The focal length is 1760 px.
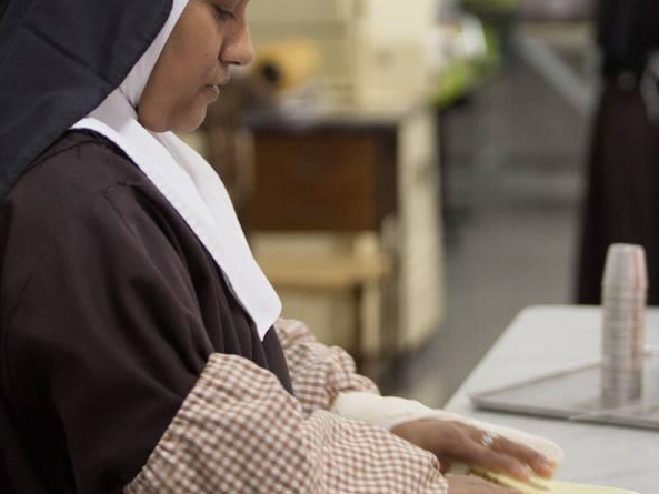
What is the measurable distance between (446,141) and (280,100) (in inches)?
156

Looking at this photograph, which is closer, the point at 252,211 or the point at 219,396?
the point at 219,396

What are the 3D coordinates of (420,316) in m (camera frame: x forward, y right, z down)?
(6.00, 0.31, 0.24)

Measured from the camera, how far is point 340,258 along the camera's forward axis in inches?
214

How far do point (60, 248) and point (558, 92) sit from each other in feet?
29.2

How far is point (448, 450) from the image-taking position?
5.24ft

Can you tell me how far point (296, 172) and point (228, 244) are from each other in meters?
3.86

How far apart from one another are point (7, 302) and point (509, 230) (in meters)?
7.66

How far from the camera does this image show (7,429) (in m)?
1.36

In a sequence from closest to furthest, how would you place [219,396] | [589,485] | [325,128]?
[219,396] < [589,485] < [325,128]

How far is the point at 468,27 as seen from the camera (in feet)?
26.2

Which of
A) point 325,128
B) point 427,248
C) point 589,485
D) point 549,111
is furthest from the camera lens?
point 549,111

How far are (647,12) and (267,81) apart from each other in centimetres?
122

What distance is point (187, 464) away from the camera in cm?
128

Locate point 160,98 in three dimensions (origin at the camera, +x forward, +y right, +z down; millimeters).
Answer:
(1449, -139, -123)

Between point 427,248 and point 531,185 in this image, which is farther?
point 531,185

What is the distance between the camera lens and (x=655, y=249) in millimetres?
4538

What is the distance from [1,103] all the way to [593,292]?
333 cm

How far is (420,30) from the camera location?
580cm

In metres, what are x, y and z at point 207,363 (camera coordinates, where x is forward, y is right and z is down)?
(1.33, -0.09, 0.09)

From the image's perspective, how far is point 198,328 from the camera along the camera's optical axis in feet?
4.38

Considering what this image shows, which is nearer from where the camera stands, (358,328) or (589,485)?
(589,485)

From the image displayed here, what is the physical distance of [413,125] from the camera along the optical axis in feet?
19.3
